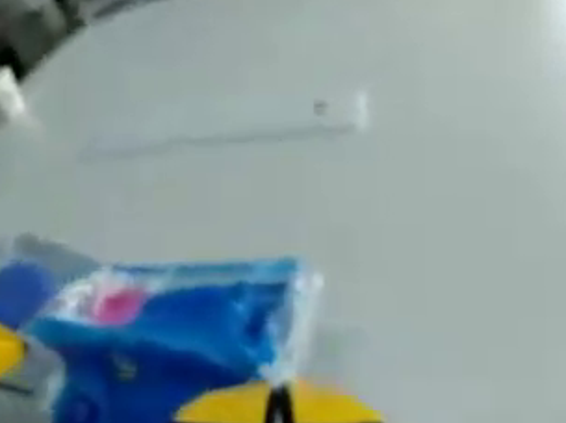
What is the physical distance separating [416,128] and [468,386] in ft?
0.65

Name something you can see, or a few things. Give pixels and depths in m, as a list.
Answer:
- power strip (218, 127): 0.358 m

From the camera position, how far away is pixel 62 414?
14.5cm

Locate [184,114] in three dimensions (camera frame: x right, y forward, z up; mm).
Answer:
(-101, 391, 101)

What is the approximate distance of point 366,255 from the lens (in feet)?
0.75

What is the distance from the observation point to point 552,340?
0.16m

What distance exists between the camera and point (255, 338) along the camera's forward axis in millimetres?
130

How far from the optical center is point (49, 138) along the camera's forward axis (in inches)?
17.93

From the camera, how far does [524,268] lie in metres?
0.20

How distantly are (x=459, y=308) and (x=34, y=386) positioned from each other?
10.59 inches

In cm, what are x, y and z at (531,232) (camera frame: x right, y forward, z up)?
(15.2, 20.7, -1.3)

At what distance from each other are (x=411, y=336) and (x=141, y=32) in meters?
0.70

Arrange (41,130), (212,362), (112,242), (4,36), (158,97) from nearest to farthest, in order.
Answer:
(212,362) → (112,242) → (158,97) → (41,130) → (4,36)

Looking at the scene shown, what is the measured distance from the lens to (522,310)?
0.18 m

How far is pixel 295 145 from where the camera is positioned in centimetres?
31.1

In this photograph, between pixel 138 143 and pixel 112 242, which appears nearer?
pixel 112 242

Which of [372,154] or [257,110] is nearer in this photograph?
[372,154]

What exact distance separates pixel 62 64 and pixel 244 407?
84.5cm
